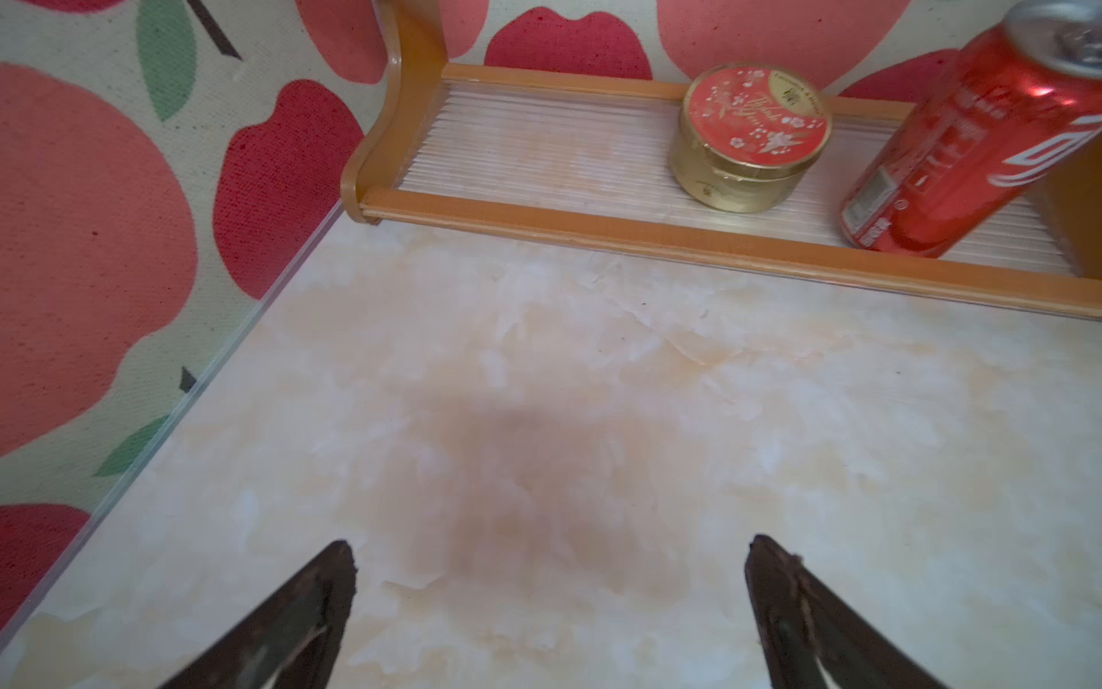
Along the viewing direction, how far away is the tin at pixel x=751, y=137?
Answer:
around 25.0 centimetres
For my lab report, what is the width of the tin at pixel x=751, y=137?
Answer:
around 8.9 centimetres
distance from camera to the red can at pixel x=977, y=137?
Answer:
around 17.8 centimetres
